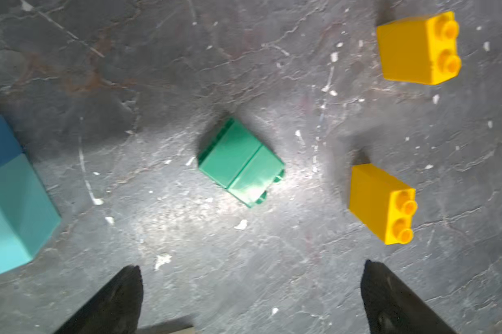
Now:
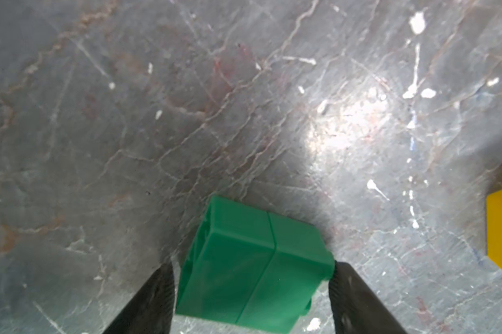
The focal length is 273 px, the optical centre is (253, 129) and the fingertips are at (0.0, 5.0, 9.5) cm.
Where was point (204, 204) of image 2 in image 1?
[210, 108]
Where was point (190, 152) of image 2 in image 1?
[216, 73]
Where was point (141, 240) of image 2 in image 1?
[167, 116]
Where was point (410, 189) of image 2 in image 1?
[316, 144]
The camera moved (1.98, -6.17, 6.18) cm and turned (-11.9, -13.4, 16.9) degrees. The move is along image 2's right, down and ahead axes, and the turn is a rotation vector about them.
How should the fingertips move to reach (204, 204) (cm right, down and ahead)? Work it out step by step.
In image 1: (210, 108)
Lens distortion: small
With the camera's turn undone = (210, 108) rotated by (11.9, 13.4, -16.9) degrees = (260, 55)
Shift in y = 55 - 204 = -149 px
Pixels from centre = 55 - 129 = -74 px
Depth = (focal length × move down - pixels from centre × move ahead) / shift = (273 × (-6.17) - (-74) × 6.18) / (-149) = (-1684.41 - (-457.32)) / (-149) = -1227.09 / (-149) = 8.2 cm
Right of the camera ≈ -1.5 cm
Down from the camera ≈ 2.1 cm
Offset = (right, down, depth) - fingertips = (-1.5, 2.1, 8.2) - (0.0, 5.0, 9.5) = (-1.5, -2.9, -1.3) cm
Would closing now pinch that exact spot? no
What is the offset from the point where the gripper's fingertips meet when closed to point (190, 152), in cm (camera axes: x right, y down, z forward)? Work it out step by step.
In image 1: (216, 73)
Lens distortion: small
With the camera's turn undone = (216, 73) rotated by (11.9, 13.4, -16.9) degrees = (255, 17)
Shift in y = 17 - 152 = -135 px
Pixels from centre = 17 - 129 = -112 px
Depth = (focal length × move down - pixels from centre × move ahead) / shift = (273 × (-6.17) - (-112) × 6.18) / (-135) = (-1684.41 - (-692.16)) / (-135) = -992.25 / (-135) = 7.3 cm
Right of the camera = (x - centre x) × depth / focal length = (190 - 253) × 7.3 / 273 = -1.7 cm
Down from the camera = (y - centre y) × depth / focal length = (152 - 129) × 7.3 / 273 = 0.6 cm
Offset = (right, down, depth) - fingertips = (-1.7, 0.6, 7.3) - (0.0, 5.0, 9.5) = (-1.7, -4.4, -2.2) cm
Would closing now pinch that exact spot? no
